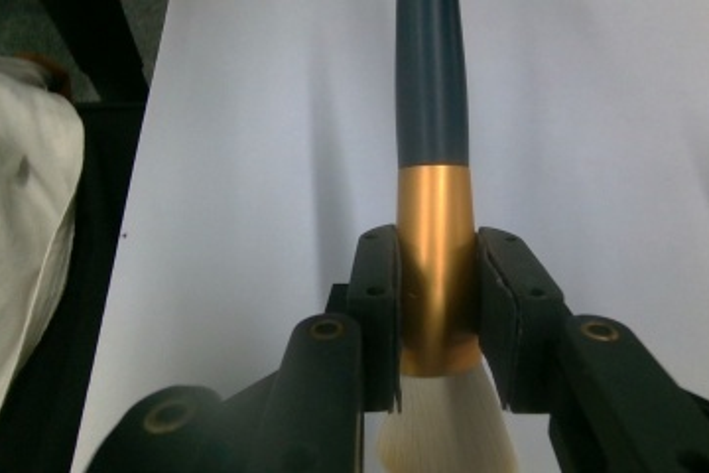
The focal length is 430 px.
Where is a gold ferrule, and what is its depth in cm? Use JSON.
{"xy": [436, 225], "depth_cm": 8.1}
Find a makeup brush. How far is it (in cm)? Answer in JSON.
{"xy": [444, 436], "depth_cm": 7.6}
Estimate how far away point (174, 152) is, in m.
0.209
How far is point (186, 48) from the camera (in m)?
0.235
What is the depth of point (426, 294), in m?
0.082
